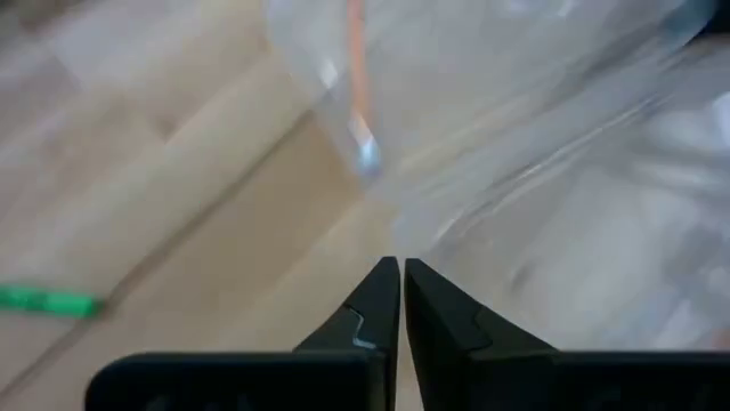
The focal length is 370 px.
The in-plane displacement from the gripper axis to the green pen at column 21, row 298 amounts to 165 millimeters to the left and 38 millimeters down.
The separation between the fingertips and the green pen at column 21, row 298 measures 174 millimeters.
